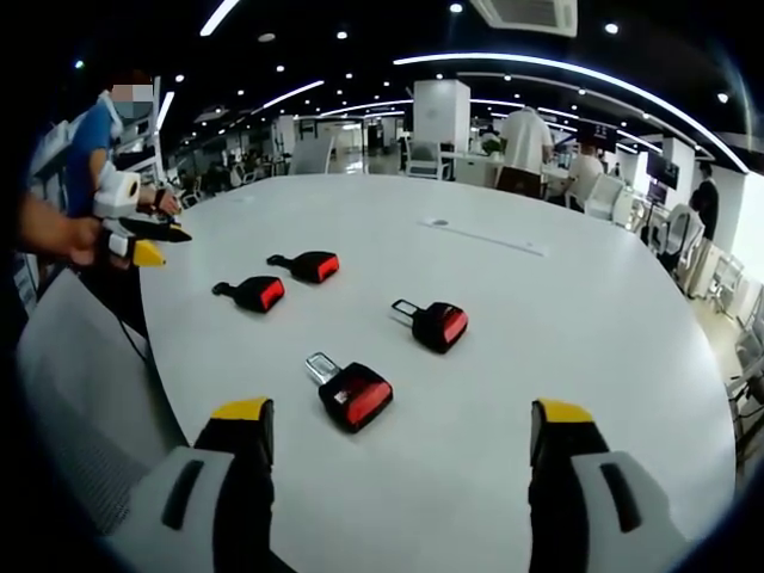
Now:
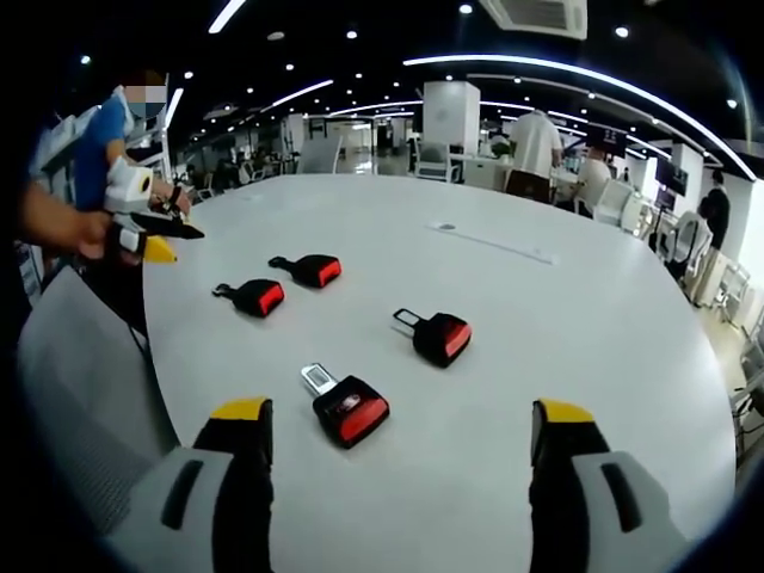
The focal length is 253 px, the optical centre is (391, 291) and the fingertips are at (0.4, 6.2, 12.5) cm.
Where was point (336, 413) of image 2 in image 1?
[342, 398]
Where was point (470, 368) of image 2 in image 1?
[468, 353]
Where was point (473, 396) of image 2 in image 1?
[472, 381]
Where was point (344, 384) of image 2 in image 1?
[348, 371]
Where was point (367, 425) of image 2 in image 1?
[372, 409]
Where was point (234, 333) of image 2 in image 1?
[235, 330]
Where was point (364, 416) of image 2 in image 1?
[369, 399]
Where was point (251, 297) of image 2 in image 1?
[252, 294]
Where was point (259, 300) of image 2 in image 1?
[260, 295]
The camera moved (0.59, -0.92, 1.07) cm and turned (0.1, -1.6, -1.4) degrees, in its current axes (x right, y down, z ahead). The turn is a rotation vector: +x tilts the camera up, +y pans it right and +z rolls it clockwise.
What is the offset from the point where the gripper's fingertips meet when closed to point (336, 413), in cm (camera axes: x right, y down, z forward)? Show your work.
Match in image 1: (342, 398)
Lens distortion: too large to triangulate
Estimated depth ≈ 16.9 cm
Right of the camera ≈ -4.1 cm
Down from the camera ≈ 9.1 cm
Offset = (right, down, depth) - fingertips = (-4.1, 9.1, 16.9) - (0.4, 6.2, 12.5) = (-4.5, 2.9, 4.4) cm
Would closing now pinch that exact spot? no
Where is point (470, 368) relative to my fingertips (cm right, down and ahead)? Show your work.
Match in image 1: (468, 353)
Lens distortion: too large to triangulate
Estimated depth ≈ 23.7 cm
Right of the camera ≈ 8.0 cm
Down from the camera ≈ 7.7 cm
Offset = (right, down, depth) - fingertips = (8.0, 7.7, 23.7) - (0.4, 6.2, 12.5) = (7.6, 1.5, 11.2) cm
Would closing now pinch that exact spot? no
